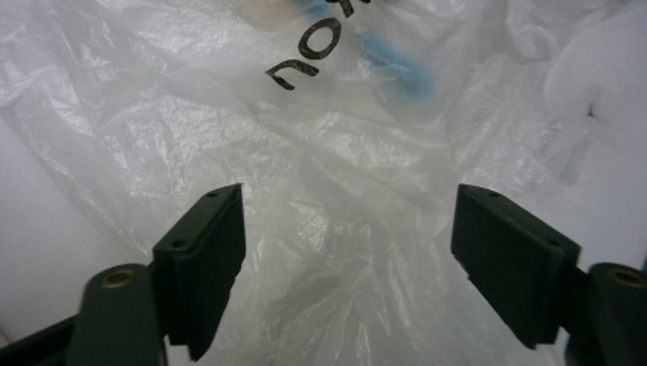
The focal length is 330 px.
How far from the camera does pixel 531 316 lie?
71mm

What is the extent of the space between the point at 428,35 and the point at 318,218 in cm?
13.4

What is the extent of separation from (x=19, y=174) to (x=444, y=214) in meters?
0.22

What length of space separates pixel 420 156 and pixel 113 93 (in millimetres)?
179

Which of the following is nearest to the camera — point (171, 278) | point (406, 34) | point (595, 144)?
point (171, 278)

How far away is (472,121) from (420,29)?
7.1 centimetres

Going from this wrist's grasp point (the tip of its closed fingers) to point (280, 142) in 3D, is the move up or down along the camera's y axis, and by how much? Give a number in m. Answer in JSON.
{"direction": "up", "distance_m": 0.029}

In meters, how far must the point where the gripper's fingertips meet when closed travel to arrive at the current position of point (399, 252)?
0.05

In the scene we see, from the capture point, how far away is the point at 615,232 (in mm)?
153

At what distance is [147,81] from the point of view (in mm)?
195

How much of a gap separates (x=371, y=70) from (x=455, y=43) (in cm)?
5.6

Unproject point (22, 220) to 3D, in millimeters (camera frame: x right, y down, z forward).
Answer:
(-150, 18, 164)

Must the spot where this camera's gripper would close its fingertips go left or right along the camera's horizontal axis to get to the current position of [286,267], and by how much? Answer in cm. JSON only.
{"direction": "left", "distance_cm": 2.7}

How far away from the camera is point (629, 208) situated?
0.16 meters

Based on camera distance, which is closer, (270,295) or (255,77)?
(270,295)

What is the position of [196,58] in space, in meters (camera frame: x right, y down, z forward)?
(-0.077, -0.076, 0.201)

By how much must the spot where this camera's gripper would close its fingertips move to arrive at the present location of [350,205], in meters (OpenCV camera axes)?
(0.004, 0.003, 0.049)

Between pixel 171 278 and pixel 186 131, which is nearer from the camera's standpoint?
pixel 171 278

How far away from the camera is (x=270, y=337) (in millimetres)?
141

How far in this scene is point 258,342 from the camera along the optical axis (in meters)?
0.14

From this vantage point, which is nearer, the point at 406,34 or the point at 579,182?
the point at 579,182

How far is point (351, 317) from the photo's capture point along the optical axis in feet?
0.47

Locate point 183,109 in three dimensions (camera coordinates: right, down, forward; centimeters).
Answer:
(-7.9, -4.2, 18.7)

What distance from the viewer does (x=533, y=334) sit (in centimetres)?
7.0

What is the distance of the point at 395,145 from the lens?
17.5 cm

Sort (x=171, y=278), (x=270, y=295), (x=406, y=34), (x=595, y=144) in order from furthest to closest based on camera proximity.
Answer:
(x=406, y=34) → (x=595, y=144) → (x=270, y=295) → (x=171, y=278)

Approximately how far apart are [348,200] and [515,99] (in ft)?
0.36
